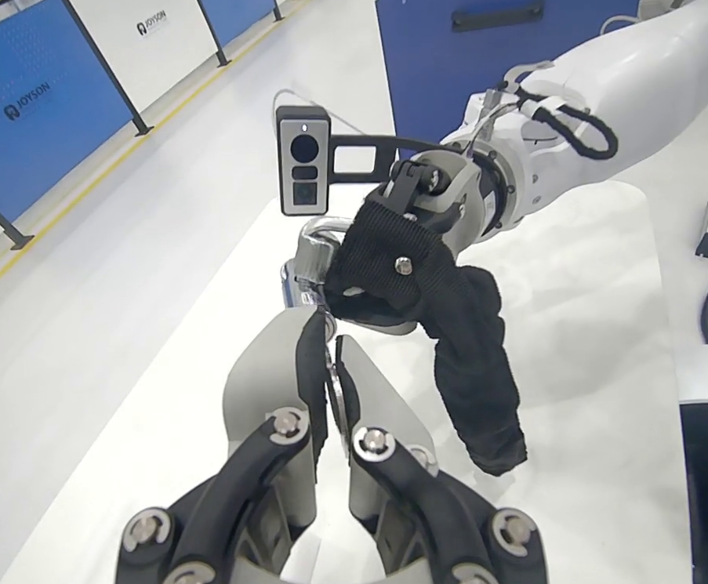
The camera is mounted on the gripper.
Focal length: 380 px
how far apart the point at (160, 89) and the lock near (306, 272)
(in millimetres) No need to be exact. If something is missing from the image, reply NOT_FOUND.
Approx. 4083 mm

